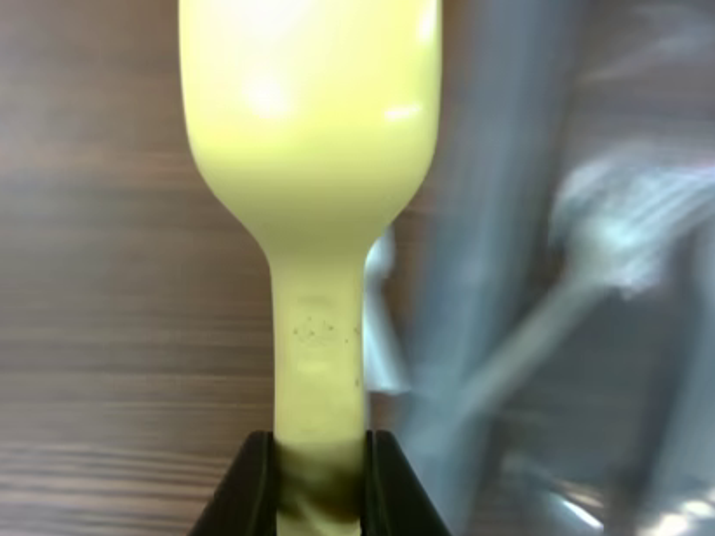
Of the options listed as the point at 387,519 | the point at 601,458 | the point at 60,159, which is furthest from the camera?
the point at 601,458

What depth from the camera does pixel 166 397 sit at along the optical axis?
248 millimetres

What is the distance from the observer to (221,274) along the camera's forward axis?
24.6cm

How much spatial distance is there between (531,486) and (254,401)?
13.9 cm

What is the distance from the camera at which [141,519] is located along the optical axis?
0.25 metres

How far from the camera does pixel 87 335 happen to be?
0.789 feet

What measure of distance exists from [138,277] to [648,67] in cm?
24.7

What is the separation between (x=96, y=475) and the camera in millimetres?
248

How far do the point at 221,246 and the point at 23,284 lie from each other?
87mm

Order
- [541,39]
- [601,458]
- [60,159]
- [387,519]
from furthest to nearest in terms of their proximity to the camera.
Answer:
1. [601,458]
2. [541,39]
3. [60,159]
4. [387,519]

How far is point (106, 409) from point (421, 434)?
143 mm

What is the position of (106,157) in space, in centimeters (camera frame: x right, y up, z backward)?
(-10.7, 4.7, -23.3)

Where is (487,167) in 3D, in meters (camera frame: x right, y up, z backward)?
(0.058, 0.045, -0.256)

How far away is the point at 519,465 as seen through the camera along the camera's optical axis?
27.5 centimetres

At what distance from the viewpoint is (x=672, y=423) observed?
0.28 meters

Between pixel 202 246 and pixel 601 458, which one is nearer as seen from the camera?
pixel 202 246

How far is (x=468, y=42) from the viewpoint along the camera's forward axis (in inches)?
9.78

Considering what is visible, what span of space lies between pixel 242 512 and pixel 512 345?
21.9cm

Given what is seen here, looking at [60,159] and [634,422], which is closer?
[60,159]

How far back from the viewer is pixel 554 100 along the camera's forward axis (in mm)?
256

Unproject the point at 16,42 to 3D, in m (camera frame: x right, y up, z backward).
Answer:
(-0.141, 0.093, -0.223)

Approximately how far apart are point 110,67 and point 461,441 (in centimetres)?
22.9

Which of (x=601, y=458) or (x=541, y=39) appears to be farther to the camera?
(x=601, y=458)
